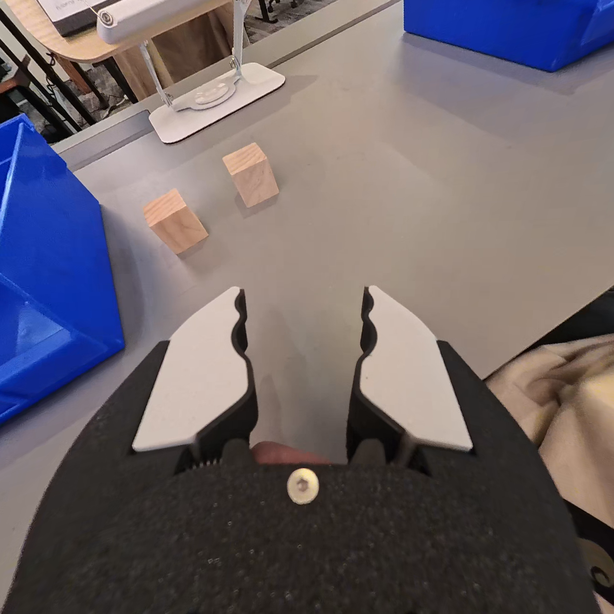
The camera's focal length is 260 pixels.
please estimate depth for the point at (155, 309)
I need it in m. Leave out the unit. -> 0.233
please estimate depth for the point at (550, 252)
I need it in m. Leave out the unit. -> 0.177
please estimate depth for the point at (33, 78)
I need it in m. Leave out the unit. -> 1.319
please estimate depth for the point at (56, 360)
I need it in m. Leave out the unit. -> 0.173
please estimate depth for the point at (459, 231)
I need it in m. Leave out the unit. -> 0.203
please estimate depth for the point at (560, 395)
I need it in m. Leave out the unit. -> 0.198
